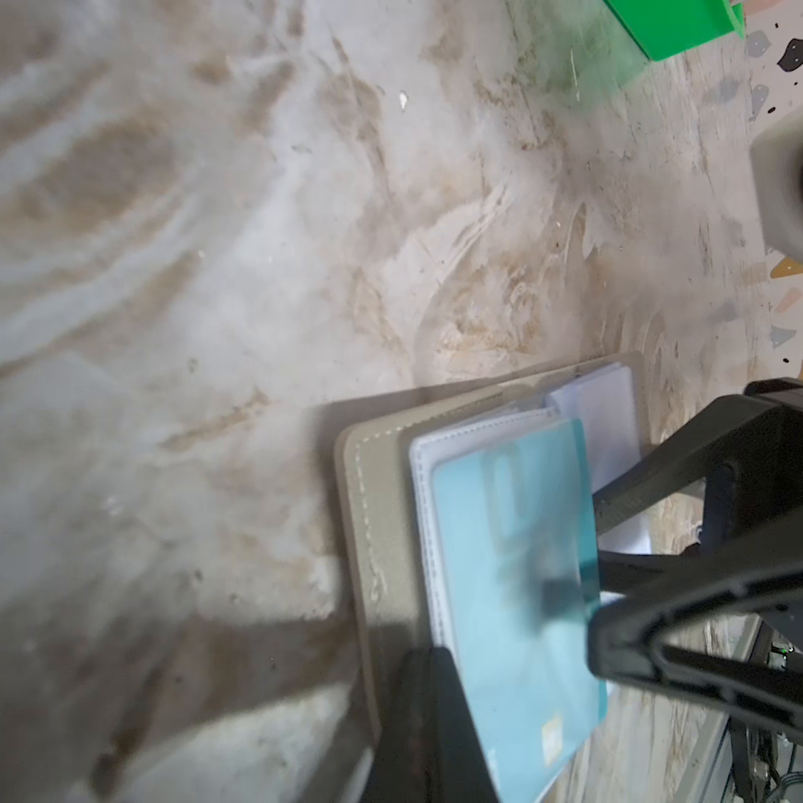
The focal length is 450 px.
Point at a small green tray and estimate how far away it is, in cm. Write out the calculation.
Position in the image: (668, 26)
Opposite edges: (627, 30), (744, 30)
Apparent size = 744 - 627 = 117 px
Real size ≈ 5.5 cm
Depth = focal length · real size / apparent size = 450 · 5.5 / 117 = 21.2 cm
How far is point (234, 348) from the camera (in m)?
0.077
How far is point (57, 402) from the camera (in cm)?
6.0
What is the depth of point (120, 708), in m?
0.063
